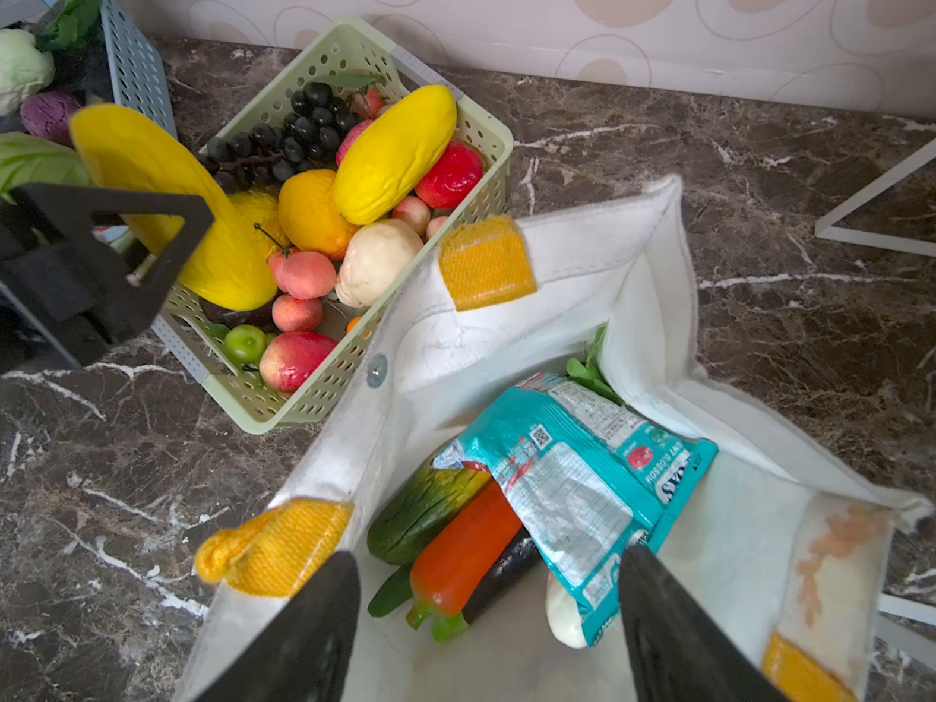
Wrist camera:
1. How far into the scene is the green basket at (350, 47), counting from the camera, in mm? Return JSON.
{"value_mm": 378}
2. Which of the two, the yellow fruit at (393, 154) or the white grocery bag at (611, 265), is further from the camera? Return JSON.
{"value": "yellow fruit"}
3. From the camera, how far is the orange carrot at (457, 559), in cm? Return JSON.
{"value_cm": 26.0}
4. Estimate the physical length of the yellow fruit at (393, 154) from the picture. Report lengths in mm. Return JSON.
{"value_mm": 123}
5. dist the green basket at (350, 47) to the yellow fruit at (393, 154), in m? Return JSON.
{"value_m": 0.159}
